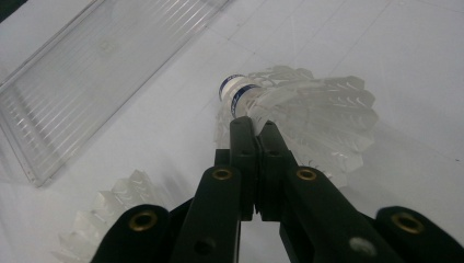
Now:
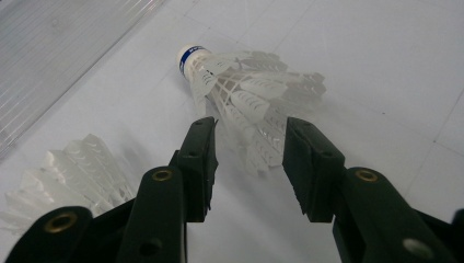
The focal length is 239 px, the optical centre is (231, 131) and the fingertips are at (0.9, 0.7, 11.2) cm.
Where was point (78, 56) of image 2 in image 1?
[124, 79]
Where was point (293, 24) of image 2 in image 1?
[347, 51]
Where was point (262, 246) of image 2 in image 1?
out of view
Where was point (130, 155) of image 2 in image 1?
[171, 185]
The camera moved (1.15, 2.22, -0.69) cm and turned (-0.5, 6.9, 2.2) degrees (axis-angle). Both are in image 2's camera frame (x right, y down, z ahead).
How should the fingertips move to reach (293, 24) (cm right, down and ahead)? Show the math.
Same point in image 1: (347, 51)
Lens distortion: small
Without the rotation = (347, 51) rotated by (0.5, -6.9, -2.2) degrees = (311, 49)
Parallax in y = 49 − 24 = 25 px
Pixels from centre = 49 − 131 = -82 px
Depth = (focal length × move down − pixels from centre × move ahead) / parallax = (239 × 2.22 − (-82) × (-0.69)) / 25 = (530.58 − 56.58) / 25 = 474 / 25 = 19.0 cm
Right of the camera = (x − centre x) × depth / focal length = (293 − 231) × 19.0 / 239 = 4.9 cm
Down from the camera = (y − centre y) × depth / focal length = (24 − 131) × 19.0 / 239 = -8.5 cm
From the fingertips = (right, down, depth) − fingertips = (4.9, -8.5, 19.0) − (0.9, 0.7, 11.2) = (4.0, -9.2, 7.8) cm
Would the fingertips close on that exact spot? no
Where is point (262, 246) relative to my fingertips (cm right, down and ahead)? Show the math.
Same point in image 1: out of view, so can't triangulate
Depth ≈ 13.7 cm
Right of the camera = (x − centre x) × depth / focal length = (262 − 231) × 13.7 / 239 = 1.8 cm
Down from the camera = (y − centre y) × depth / focal length = (246 − 131) × 13.7 / 239 = 6.6 cm
From the fingertips = (right, down, depth) − fingertips = (1.8, 6.6, 13.7) − (0.9, 0.7, 11.2) = (0.9, 5.9, 2.5) cm
Would the fingertips close on that exact spot? no
